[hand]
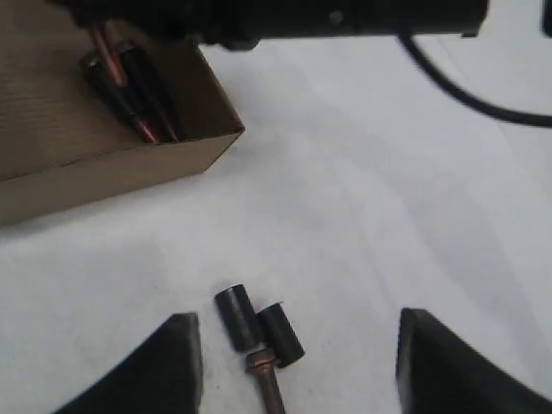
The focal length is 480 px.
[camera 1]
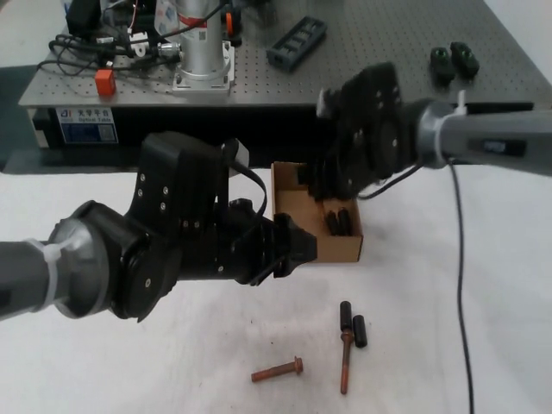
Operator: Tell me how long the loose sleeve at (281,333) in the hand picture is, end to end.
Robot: 0.035 m
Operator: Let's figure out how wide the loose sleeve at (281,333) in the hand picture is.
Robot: 0.017 m
